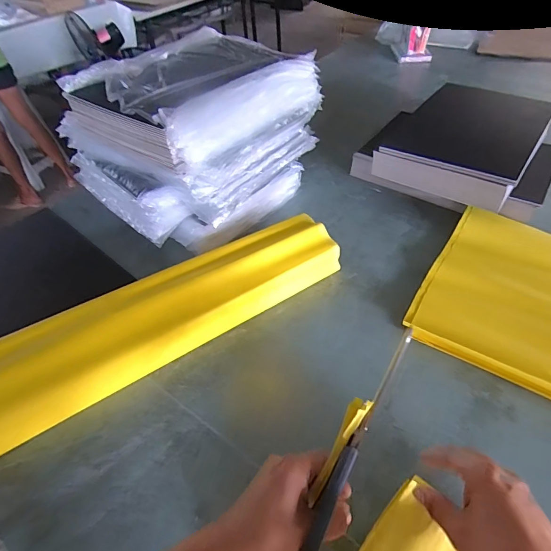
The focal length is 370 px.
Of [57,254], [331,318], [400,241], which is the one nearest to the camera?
[331,318]

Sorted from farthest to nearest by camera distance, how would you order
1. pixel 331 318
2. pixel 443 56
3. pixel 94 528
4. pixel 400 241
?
pixel 443 56 > pixel 400 241 > pixel 331 318 > pixel 94 528

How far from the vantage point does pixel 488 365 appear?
0.53m

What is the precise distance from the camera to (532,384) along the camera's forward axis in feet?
1.65

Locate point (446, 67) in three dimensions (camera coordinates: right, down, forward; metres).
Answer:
(0.677, -0.822, 1.454)

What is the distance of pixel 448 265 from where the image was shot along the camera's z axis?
25.68 inches

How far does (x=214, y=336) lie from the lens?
1.940 ft

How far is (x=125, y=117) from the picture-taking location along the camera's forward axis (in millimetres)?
616

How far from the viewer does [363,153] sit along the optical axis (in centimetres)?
86.2

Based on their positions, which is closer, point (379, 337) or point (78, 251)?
point (379, 337)

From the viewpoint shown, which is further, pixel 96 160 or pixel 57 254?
pixel 57 254

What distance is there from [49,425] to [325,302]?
0.45 m

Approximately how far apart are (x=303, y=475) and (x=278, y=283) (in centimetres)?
35.4

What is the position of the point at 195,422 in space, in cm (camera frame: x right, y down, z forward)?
(-10.9, 20.2, 50.5)

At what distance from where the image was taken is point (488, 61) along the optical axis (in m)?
1.46

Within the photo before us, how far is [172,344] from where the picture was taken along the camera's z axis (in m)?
0.57

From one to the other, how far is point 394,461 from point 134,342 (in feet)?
1.28

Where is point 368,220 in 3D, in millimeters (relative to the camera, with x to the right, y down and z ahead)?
(199, -117, 785)

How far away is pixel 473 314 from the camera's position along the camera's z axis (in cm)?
59.9

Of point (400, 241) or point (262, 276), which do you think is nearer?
point (262, 276)

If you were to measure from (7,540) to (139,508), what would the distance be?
151mm

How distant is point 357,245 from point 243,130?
30.4cm

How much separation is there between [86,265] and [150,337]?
53.8 centimetres
